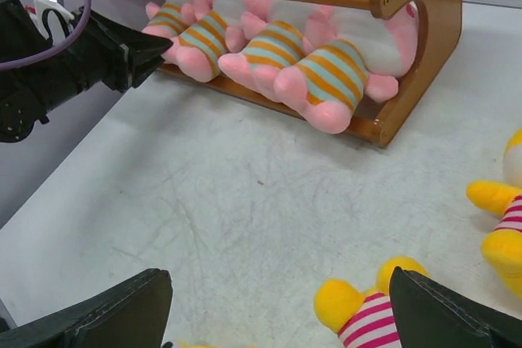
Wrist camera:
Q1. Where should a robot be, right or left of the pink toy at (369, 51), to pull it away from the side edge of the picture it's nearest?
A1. left

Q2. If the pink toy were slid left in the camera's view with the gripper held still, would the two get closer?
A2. yes

